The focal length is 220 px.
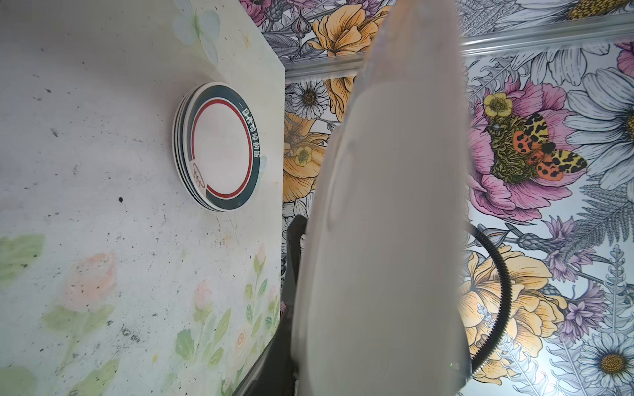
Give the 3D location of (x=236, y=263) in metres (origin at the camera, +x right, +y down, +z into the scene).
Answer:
(-0.139, 0.132, 0.432)

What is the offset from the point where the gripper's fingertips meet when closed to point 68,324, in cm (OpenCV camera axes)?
(-20.7, 5.8, 9.8)

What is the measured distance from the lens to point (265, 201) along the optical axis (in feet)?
1.778

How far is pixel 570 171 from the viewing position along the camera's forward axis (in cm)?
51.7

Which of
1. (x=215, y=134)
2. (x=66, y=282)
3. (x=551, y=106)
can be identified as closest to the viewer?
(x=66, y=282)

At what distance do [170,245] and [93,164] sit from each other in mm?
122

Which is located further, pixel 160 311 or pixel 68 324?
pixel 160 311

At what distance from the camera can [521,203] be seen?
0.544m

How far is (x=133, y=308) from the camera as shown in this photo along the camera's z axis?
0.805 feet

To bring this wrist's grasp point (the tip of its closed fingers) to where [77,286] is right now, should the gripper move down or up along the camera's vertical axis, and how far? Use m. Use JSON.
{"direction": "down", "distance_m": 0.029}

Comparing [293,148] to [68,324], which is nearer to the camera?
[68,324]

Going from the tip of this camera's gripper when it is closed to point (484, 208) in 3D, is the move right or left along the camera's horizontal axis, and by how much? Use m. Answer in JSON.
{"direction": "right", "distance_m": 0.449}

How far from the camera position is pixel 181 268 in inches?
12.03

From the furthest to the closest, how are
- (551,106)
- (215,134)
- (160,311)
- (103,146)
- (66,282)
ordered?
(551,106) → (215,134) → (160,311) → (103,146) → (66,282)

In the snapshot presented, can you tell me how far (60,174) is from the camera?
7.34 inches

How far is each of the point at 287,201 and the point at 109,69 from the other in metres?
0.535

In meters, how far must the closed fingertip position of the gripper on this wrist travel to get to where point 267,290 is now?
0.509

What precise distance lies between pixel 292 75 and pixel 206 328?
0.642m

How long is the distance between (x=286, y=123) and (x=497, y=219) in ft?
2.064

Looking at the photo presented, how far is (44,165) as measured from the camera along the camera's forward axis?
17.7cm

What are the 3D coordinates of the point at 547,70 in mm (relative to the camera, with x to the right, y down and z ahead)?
(565, -265, 527)

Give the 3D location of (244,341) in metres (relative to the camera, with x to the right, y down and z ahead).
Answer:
(-0.133, 0.290, 0.458)

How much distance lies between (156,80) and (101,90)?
6.5 cm

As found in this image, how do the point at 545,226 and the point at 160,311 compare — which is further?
the point at 545,226

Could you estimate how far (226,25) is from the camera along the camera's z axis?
0.392 meters

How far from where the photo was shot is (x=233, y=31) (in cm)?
41.3

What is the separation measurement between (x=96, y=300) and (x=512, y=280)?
796 millimetres
